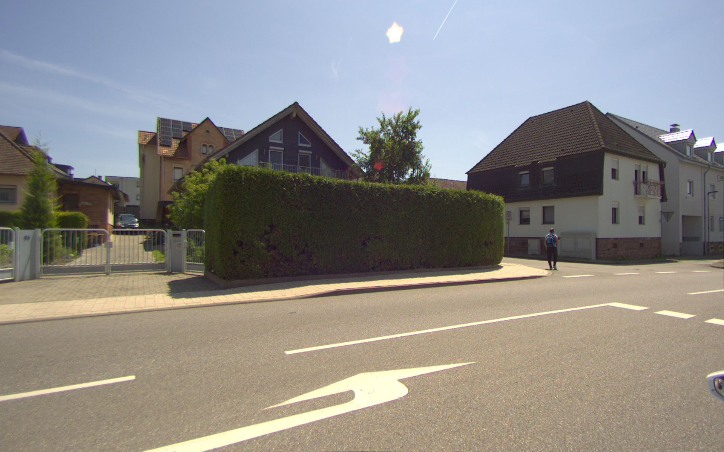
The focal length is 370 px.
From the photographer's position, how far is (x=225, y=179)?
8714 mm

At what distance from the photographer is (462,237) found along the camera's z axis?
12.9 metres

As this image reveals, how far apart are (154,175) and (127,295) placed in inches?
1673

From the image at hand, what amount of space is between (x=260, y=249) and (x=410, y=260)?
4.69 metres

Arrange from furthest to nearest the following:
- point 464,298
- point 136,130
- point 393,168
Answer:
point 136,130, point 393,168, point 464,298

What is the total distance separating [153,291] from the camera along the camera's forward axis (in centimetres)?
797

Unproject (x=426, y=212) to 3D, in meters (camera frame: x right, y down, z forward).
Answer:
(1.99, -0.49, 11.95)

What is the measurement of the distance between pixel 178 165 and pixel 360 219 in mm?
37299

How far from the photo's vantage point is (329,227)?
1008 cm

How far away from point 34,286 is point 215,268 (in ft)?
12.6

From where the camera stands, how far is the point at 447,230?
41.0 ft

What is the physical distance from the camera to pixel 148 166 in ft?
143

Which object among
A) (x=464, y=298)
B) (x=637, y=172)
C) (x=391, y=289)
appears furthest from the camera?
(x=637, y=172)

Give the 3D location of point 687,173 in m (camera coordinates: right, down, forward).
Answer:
(27.55, -4.57, 31.70)

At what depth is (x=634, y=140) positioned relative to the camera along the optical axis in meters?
32.2

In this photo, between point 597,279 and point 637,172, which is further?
point 637,172

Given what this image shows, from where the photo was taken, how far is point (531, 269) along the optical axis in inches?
539

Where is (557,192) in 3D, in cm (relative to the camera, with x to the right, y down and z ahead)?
(1322, -240, 2544)

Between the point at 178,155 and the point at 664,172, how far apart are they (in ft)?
153

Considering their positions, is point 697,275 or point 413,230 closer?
point 413,230

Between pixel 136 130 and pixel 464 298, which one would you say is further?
pixel 136 130

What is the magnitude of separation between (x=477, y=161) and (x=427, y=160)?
1375 centimetres

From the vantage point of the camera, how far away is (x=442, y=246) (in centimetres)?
1227
